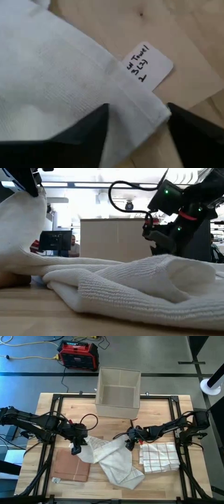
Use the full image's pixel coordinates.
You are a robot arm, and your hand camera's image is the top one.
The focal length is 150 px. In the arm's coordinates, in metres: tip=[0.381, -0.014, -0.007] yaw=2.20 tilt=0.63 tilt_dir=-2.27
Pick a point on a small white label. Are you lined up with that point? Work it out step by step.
Small white label: at (147, 67)
Spot straight below the gripper: (139, 110)
Offset right in the picture ~ 0.008 m
Offset up in the picture ~ 0.033 m
Picture right, in the arm's axes = (cos(yaw), sin(yaw)) = (cos(2.20), sin(2.20)) = (-0.589, 0.808)
Picture up, in the arm's axes = (-sin(yaw), cos(yaw)) = (-0.808, -0.589)
Move = offset right * picture right + offset up * picture up = 0.008 * (-0.589, 0.808) + 0.033 * (-0.808, -0.589) = (-0.031, -0.013) m
Goal = tip + move = (0.381, -0.014) + (-0.031, -0.013) = (0.350, -0.027) m
Distance to move = sqrt((-0.031)**2 + (-0.013)**2) = 0.034 m
Lined up (within 0.02 m)? 0.034 >= 0.02, so no
